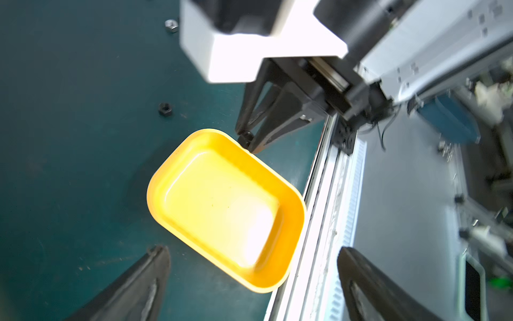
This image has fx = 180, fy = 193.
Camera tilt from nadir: 28 deg
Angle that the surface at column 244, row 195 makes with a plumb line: 89 deg
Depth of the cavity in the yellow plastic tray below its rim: 62 mm
